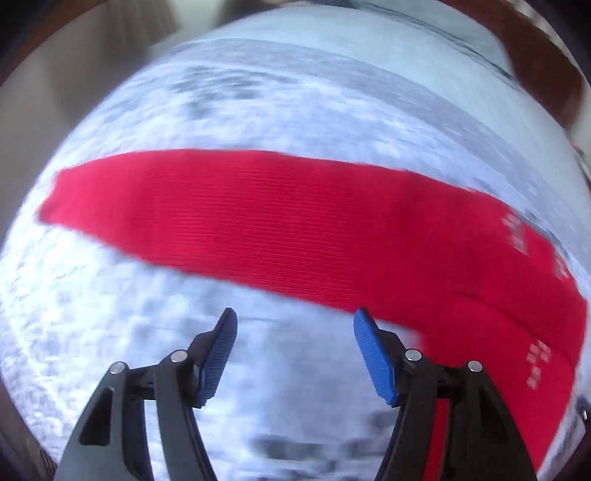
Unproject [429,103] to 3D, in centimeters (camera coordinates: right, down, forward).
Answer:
(22.3, -24.7, 26.7)

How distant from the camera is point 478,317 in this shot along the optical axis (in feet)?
0.475

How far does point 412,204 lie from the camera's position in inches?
7.07

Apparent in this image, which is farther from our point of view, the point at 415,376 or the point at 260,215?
the point at 260,215

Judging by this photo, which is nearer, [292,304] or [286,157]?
[292,304]

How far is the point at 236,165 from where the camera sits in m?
0.177

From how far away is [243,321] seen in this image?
0.467 ft

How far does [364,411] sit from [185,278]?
0.158 meters

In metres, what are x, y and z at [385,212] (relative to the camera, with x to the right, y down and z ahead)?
(0.074, -0.032, 0.173)

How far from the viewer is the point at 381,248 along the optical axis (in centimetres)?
16.3

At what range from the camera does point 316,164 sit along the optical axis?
0.186m

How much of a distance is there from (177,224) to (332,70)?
32.2 centimetres

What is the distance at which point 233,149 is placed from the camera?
19.2cm

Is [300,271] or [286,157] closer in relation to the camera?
[300,271]

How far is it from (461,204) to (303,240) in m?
0.179

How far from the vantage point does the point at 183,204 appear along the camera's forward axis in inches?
6.43

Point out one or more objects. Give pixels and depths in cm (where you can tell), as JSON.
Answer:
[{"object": "bedspread", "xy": [258, 110], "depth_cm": 21.6}, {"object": "dark wooden headboard", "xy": [535, 55]}]

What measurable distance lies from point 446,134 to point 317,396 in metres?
0.352
